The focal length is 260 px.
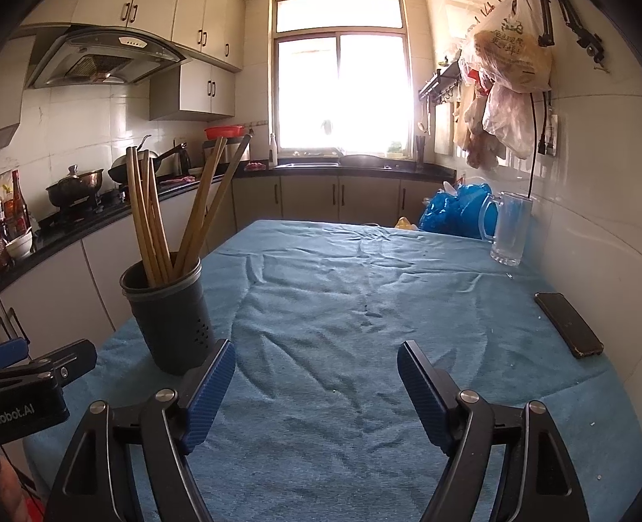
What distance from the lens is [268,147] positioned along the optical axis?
1.988 meters

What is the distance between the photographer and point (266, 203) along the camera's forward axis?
1631mm

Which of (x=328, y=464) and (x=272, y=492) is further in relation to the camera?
(x=328, y=464)

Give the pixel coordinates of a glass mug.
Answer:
(509,230)

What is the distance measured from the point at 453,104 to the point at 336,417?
1682mm

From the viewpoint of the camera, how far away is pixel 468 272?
1.372 ft

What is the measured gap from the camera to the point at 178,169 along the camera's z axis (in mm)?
1598

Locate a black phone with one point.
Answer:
(568, 330)

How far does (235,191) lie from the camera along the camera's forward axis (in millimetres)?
1633

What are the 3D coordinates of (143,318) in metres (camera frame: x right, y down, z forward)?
(-0.152, 0.048, 0.179)

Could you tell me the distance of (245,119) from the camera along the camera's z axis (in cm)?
191.5

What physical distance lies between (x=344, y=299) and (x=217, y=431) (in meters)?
0.230

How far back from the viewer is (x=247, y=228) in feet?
2.020

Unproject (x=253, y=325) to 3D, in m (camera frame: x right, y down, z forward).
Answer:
(-0.079, 0.074, 0.287)

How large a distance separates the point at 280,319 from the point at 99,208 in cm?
106.1

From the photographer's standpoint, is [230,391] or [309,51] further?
[309,51]

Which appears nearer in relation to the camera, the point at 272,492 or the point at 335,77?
the point at 272,492

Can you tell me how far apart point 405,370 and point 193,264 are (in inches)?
7.62

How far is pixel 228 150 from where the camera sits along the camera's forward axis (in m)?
1.499
